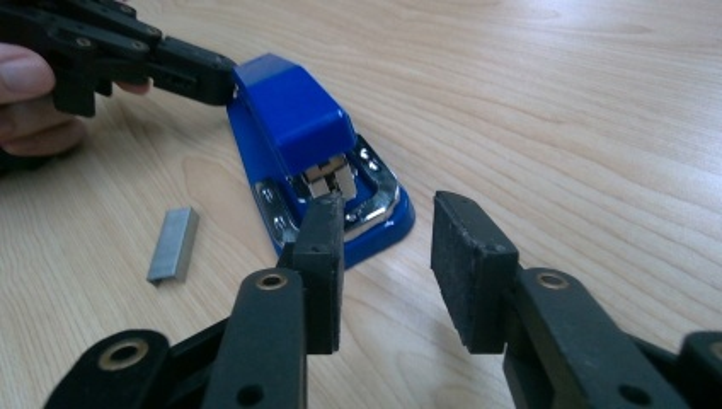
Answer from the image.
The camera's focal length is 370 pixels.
Operator: Given that the blue stapler near (307, 157) won't move, must the grey staple strip near (174, 247) go left or right to reach it?
A) right B) left
Robot: A
Operator: To drag the grey staple strip near (174, 247) across to the blue stapler near (307, 157), does it go up or down in the image?
A) up B) down
Robot: A
Operator: Estimate the width of the grey staple strip near (174, 247): is it above 1 inch?
A) Yes B) No
Robot: B
